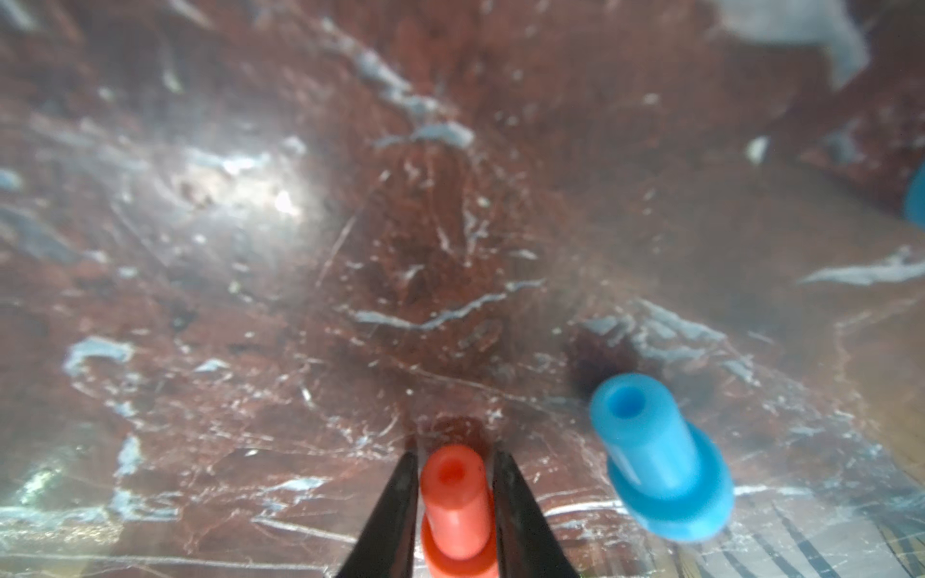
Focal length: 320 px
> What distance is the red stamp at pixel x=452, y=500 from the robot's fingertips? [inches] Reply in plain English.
The gap between the jaw tips and the red stamp at pixel x=452, y=500 is about 0.5 in.
